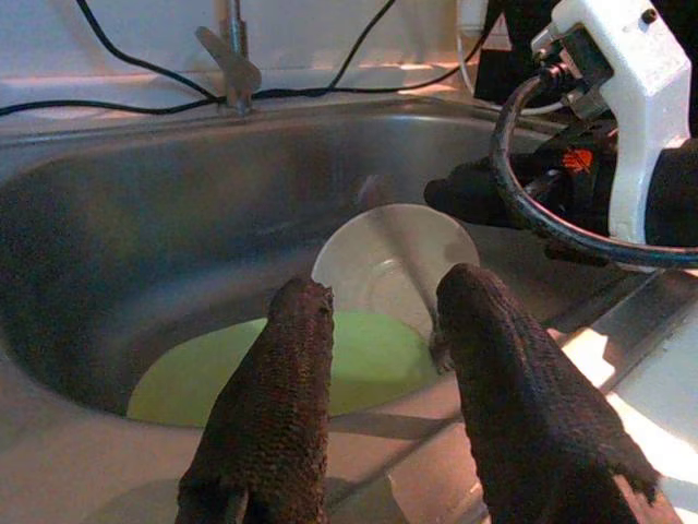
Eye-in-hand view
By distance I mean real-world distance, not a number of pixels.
[INFO] point x=329, y=124 distance from point x=572, y=347: 0.409 metres.
[INFO] distance to point x=286, y=304 minus distance to point x=610, y=415: 0.026 metres.
[INFO] point x=353, y=300 depth (from camera): 0.449 metres.
[INFO] depth reading for point x=329, y=124: 0.500 metres.
[INFO] point x=252, y=239 depth from viewpoint: 0.493 metres.
[INFO] point x=500, y=362 depth: 0.071 metres.
